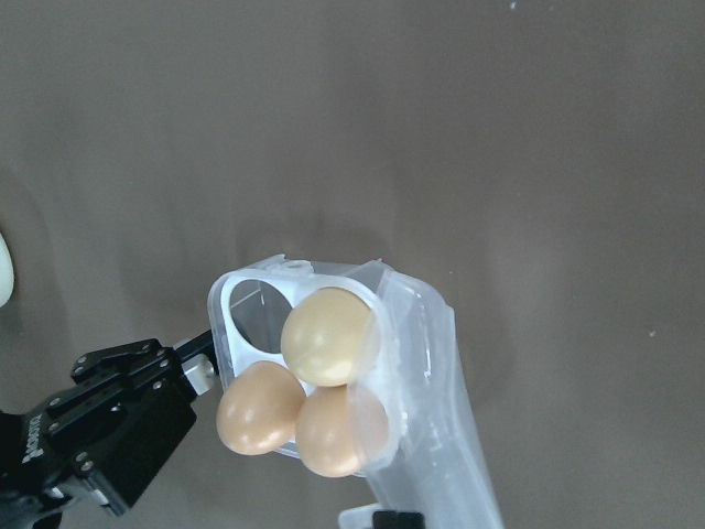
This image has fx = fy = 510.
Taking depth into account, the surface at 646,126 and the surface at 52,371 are 490 mm apart.
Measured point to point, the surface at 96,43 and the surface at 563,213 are 283 mm apart.
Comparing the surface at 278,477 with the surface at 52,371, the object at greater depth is the surface at 52,371.
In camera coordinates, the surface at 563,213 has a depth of 204 mm.
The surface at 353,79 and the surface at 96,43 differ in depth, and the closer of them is the surface at 353,79.
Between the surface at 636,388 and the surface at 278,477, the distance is 236 mm.
